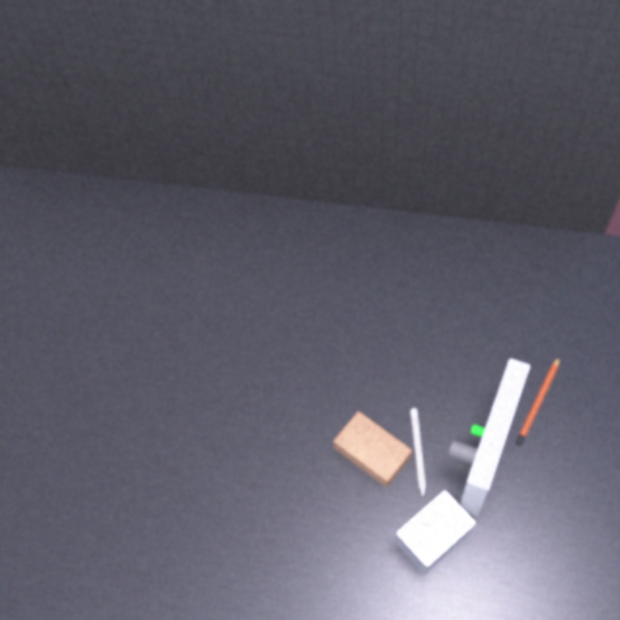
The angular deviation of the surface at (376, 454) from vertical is 90 degrees.
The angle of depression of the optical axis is 62 degrees.
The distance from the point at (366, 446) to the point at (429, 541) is 14.7 cm.
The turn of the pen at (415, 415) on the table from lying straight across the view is 87 degrees.
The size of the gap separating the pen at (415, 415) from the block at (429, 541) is 2.0 cm.
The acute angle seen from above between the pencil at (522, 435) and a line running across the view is 61 degrees.
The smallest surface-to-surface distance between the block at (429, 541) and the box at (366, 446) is 5.9 cm.
